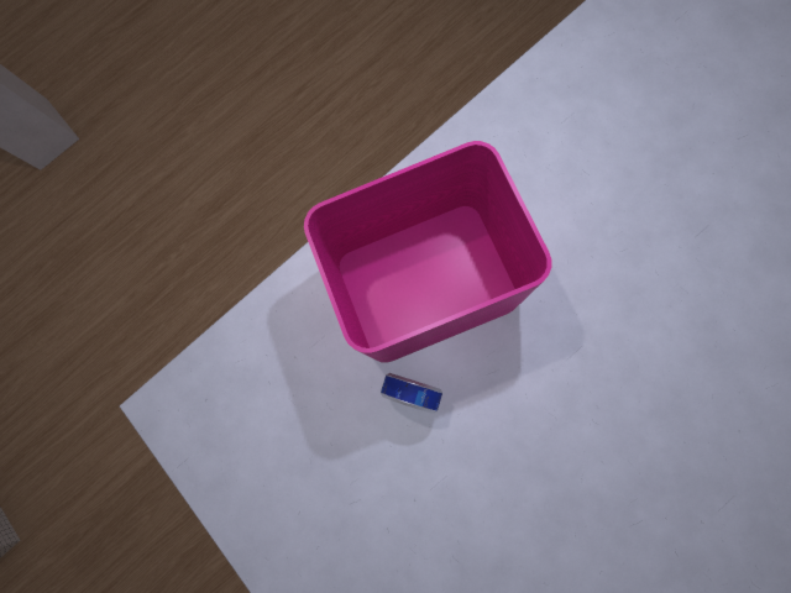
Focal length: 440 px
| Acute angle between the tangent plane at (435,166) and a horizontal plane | 89° |
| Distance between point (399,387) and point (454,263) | 224 millimeters |
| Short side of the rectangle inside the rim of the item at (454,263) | 186 millimeters |
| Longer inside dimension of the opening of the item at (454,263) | 244 millimeters |
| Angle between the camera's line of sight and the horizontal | 77° |
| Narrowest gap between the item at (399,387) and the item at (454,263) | 18 millimeters |
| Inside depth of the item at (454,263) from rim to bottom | 187 millimeters |
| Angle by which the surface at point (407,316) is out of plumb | 90° |
